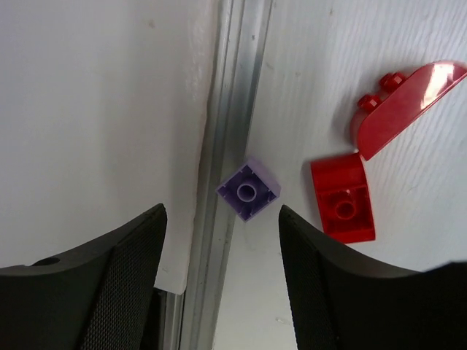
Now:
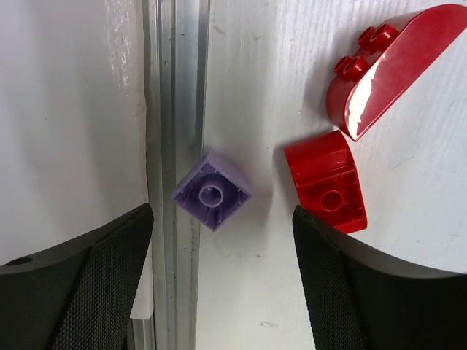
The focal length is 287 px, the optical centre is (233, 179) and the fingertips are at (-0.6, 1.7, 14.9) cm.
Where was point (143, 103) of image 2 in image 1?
[204, 116]
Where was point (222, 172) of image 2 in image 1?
[257, 174]
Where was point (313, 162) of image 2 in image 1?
[332, 176]
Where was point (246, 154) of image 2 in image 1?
[279, 165]
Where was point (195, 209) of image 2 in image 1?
[233, 202]
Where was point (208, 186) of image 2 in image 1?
[245, 184]
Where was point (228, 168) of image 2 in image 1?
[263, 172]
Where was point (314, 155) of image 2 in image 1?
[333, 170]
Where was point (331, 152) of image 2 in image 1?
[347, 168]
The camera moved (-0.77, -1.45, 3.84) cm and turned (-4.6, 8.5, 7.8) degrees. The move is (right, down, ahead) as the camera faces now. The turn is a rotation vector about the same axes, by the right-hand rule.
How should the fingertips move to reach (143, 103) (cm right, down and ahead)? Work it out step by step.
Same point in image 1: (204, 116)
Lens distortion: small
With the camera's turn undone = (204, 116) rotated by (4.6, -8.5, -7.8) degrees = (149, 97)
Parallax in x = 149 - 143 = 6 px, too small to triangulate
Estimated depth ~ 15.4 cm
Right of the camera = (x - centre x) * depth / focal length = (143 - 233) * 15.4 / 287 = -4.8 cm
Down from the camera = (y - centre y) * depth / focal length = (103 - 179) * 15.4 / 287 = -4.1 cm
From the fingertips = (right, down, depth) - fingertips = (-4.8, -4.1, 15.4) - (-0.6, 1.7, 14.9) = (-4.2, -5.8, 0.5) cm
If I closed now, would that point be between the fingertips? no
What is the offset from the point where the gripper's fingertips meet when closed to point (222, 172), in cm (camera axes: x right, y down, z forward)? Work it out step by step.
Same point in image 1: (257, 174)
Lens distortion: small
With the camera's turn undone = (257, 174) rotated by (4.6, -8.5, -7.8) degrees = (212, 151)
Parallax in y = 151 - 172 = -21 px
Pixels from centre = 151 - 179 = -28 px
Depth = (focal length * move down - pixels from centre * move ahead) / parallax = (287 * (-1.45) - (-28) * 3.84) / (-21) = (-416.15 - (-107.52)) / (-21) = -308.63 / (-21) = 14.7 cm
Right of the camera = (x - centre x) * depth / focal length = (222 - 233) * 14.7 / 287 = -0.6 cm
Down from the camera = (y - centre y) * depth / focal length = (172 - 179) * 14.7 / 287 = -0.4 cm
From the fingertips = (right, down, depth) - fingertips = (-0.6, -0.4, 14.7) - (-0.6, 1.7, 14.9) = (0.0, -2.1, -0.2) cm
If I closed now, would that point be between the fingertips? maybe
